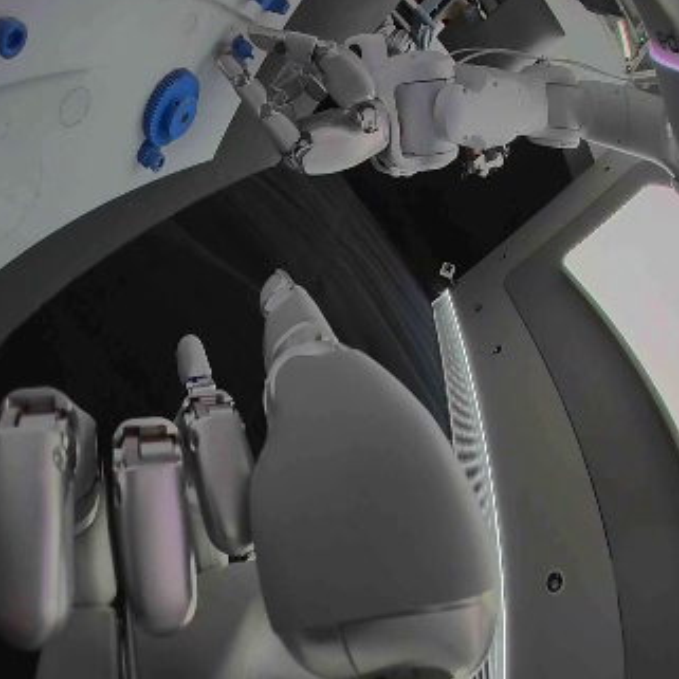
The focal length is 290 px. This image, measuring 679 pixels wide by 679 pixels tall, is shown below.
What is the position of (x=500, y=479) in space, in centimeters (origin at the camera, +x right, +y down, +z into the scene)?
(108.3, 67.2, 165.4)

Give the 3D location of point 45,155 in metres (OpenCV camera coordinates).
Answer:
(-0.175, -0.107, 0.105)

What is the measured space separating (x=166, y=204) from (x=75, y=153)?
9.18 inches

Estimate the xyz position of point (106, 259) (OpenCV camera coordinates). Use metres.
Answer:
(-0.264, -0.087, 0.256)

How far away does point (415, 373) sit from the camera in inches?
73.80

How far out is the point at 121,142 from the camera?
17.2 centimetres

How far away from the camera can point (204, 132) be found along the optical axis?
298 mm

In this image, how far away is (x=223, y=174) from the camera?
1.561 ft

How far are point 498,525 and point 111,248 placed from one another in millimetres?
1995

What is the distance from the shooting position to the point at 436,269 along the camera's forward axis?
125.36 inches

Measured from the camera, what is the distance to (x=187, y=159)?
0.306 m

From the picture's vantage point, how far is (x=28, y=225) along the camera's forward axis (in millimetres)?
116

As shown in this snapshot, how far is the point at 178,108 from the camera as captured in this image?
189 mm

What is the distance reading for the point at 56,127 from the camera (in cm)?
10.2

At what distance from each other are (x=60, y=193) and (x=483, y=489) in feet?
6.958
